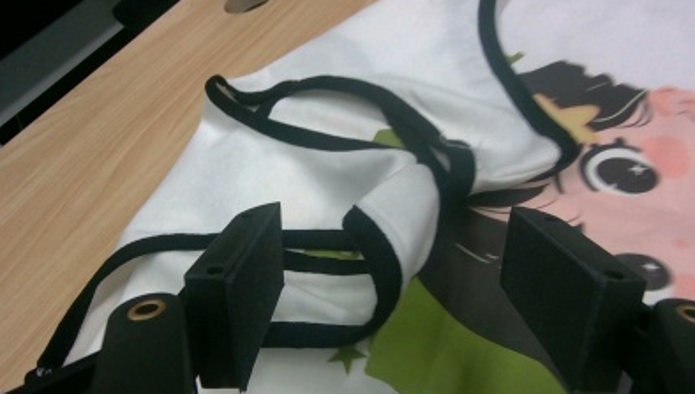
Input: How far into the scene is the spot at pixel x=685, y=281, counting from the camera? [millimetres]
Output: The spot at pixel x=685, y=281 sits about 113 mm away.
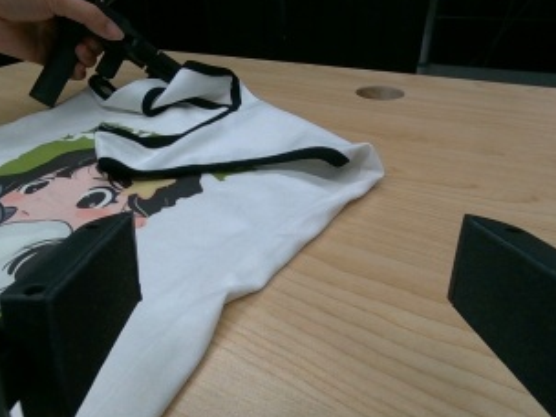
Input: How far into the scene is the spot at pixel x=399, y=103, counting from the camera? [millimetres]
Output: The spot at pixel x=399, y=103 sits about 395 mm away.
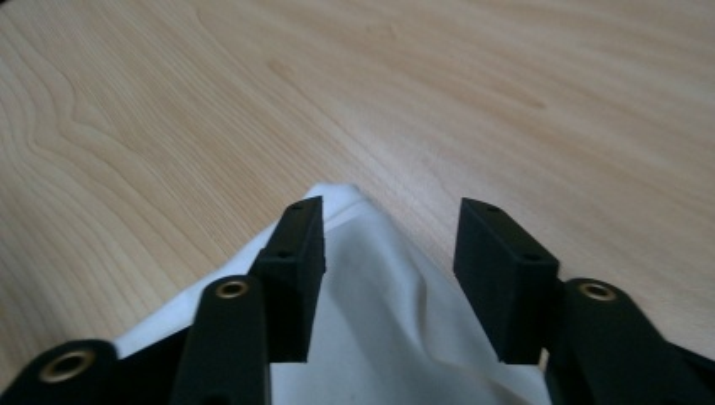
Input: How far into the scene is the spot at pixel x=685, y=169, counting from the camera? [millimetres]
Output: The spot at pixel x=685, y=169 sits about 146 mm away.
